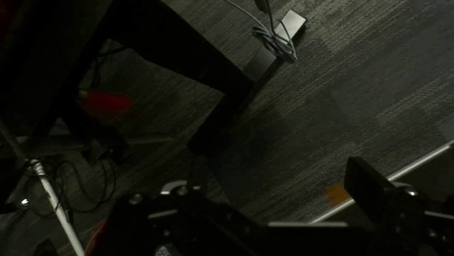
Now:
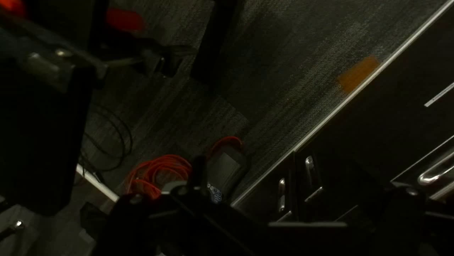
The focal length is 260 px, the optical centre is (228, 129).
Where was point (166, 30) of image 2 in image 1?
[180, 99]
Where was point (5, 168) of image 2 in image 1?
out of view
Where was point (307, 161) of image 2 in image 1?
out of view
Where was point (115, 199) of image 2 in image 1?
[75, 244]
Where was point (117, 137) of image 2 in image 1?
[102, 181]
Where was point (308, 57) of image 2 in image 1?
[301, 160]
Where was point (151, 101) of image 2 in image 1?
[145, 157]
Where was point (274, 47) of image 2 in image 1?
[272, 142]
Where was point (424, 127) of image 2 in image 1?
out of view
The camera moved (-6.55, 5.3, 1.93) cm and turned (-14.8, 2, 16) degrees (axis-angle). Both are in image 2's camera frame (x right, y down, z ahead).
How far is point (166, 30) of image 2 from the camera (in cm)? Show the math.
In image 1: (180, 99)
Lens distortion: small
With the camera's turn undone = (180, 99) rotated by (14.8, -2, -16) degrees = (151, 45)
Parallax in x = 151 - 166 = -15 px
Pixels from centre = 151 - 228 = -77 px
Depth = (focal length * move right - pixels from centre * move ahead) / parallax = (260 * (-6.55) - (-77) * 1.93) / (-15) = (-1703 - (-148.61)) / (-15) = -1554.39 / (-15) = 103.6 cm
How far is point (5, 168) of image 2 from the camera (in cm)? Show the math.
In image 1: out of view, so can't triangulate
Depth: about 24.2 cm
